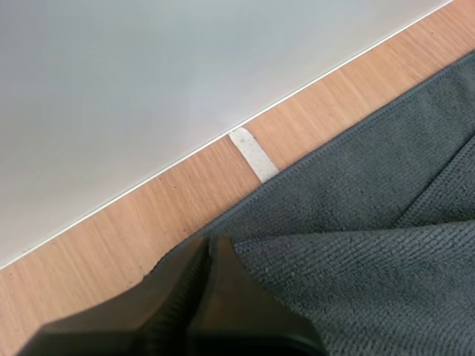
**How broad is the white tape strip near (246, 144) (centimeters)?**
1.1 centimeters

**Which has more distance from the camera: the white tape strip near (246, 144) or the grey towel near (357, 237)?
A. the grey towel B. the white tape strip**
B

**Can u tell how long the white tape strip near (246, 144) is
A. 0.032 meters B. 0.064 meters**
A

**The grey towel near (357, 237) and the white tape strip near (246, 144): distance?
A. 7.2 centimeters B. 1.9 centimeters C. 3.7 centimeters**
A

